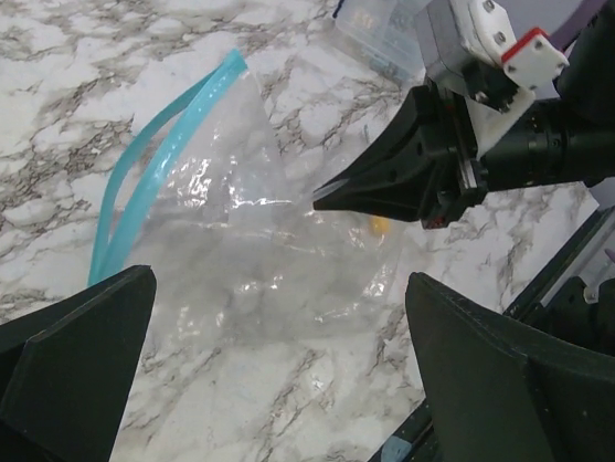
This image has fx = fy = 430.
**Question:** How far is the surface at [240, 369] from where the picture was taken? Give it in cm.
**Answer:** 40.1

**Question:** Find the distance between the surface at [558, 62] and the surface at [298, 304]. Give it in cm.
**Answer:** 32.3

**Question:** From the camera's point of view, is the surface at [298, 304] more than 30 cm away?
**Answer:** yep

**Question:** Where along the depth axis is the surface at [558, 62], counting from the camera? Give it in cm.
**Answer:** 18.3

**Question:** What's the depth to the surface at [67, 279]? Give it in cm.
**Answer:** 36.7

